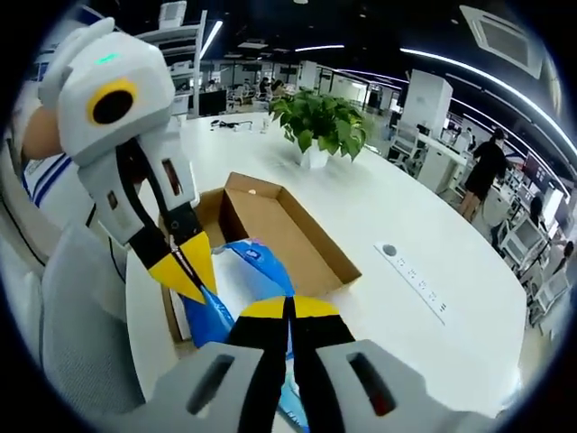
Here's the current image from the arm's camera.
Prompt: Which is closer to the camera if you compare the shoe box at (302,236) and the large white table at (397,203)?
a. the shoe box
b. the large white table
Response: a

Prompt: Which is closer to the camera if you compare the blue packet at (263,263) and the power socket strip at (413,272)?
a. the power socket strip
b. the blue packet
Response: b

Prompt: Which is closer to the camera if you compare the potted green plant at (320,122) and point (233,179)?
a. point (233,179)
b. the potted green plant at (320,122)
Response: a

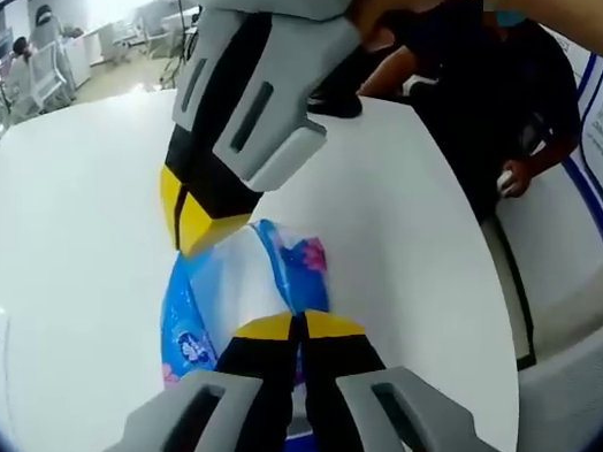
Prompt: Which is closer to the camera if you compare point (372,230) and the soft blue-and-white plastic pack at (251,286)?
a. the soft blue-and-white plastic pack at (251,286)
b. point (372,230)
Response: a

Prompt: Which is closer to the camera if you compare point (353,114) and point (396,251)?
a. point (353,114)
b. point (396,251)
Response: b

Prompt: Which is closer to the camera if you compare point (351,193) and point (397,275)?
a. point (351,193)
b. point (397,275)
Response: b

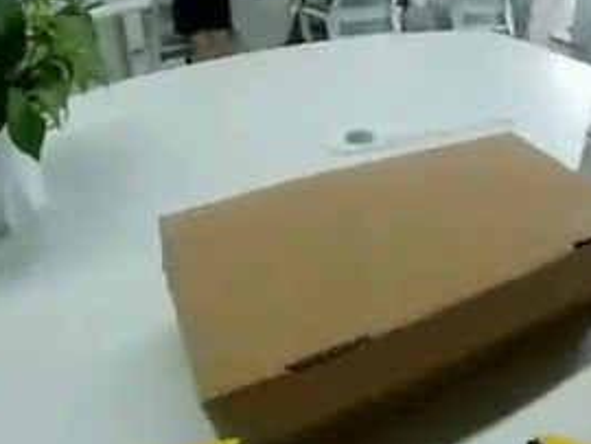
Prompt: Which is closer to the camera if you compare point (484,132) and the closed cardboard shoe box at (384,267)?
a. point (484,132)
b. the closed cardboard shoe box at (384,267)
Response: b

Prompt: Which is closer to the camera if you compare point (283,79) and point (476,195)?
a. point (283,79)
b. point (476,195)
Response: b

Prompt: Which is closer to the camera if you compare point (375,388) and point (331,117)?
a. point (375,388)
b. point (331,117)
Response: a

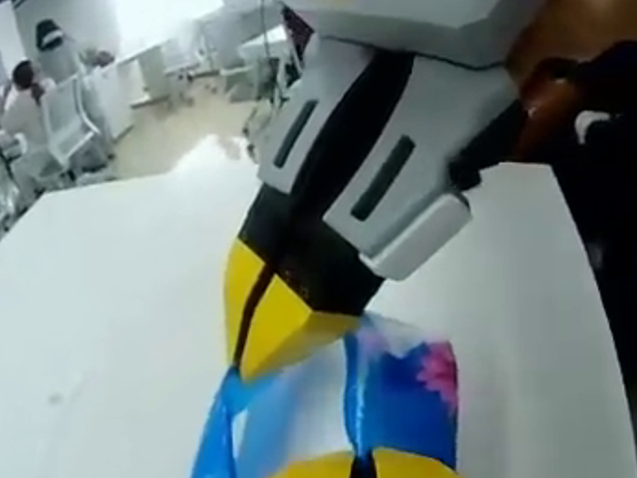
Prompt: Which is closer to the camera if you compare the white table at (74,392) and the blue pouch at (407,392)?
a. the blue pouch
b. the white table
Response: a

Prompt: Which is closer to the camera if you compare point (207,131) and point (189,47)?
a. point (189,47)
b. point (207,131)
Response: b

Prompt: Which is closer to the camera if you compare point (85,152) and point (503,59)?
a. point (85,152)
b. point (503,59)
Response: b

